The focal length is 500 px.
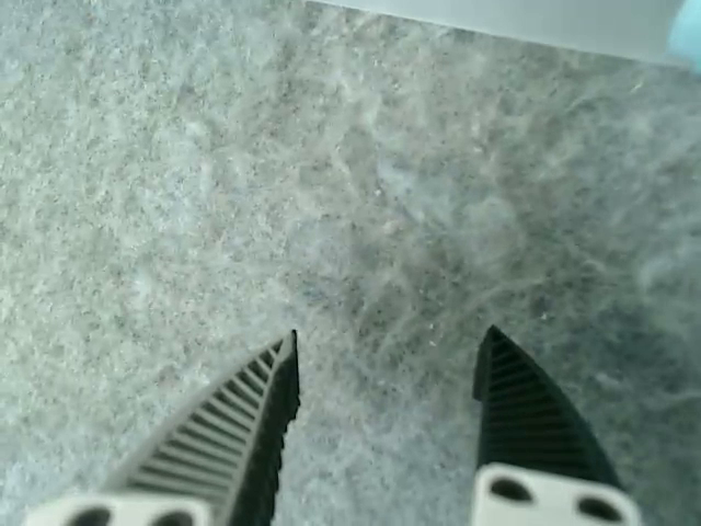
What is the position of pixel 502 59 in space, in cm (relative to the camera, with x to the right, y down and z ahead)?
(4.2, -5.2, 13.1)

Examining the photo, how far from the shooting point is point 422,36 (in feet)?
0.452

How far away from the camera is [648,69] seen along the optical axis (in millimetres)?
119

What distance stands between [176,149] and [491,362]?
0.118 m

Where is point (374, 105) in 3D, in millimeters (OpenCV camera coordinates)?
(9, -44, 141)

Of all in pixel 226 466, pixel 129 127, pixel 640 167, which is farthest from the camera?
pixel 129 127

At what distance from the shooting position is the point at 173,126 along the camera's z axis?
164mm

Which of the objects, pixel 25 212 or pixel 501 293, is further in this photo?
pixel 25 212

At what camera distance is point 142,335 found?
16.5 centimetres

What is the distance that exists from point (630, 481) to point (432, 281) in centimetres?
6.6

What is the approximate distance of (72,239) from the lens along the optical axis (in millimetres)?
177

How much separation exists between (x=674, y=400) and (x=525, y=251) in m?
0.047

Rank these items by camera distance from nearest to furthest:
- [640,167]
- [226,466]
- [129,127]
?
1. [226,466]
2. [640,167]
3. [129,127]

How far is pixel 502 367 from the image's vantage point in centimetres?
10.7

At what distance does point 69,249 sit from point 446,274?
0.436 feet

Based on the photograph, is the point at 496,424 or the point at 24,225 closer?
the point at 496,424

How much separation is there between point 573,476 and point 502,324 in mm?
53

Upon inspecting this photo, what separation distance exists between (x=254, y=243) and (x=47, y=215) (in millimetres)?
86

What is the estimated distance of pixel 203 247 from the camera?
0.158 meters

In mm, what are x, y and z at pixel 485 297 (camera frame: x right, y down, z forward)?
(37, 10, 130)

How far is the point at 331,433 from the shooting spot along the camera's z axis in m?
0.142

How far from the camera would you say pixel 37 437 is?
0.583 ft

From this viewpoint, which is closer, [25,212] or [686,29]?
[686,29]
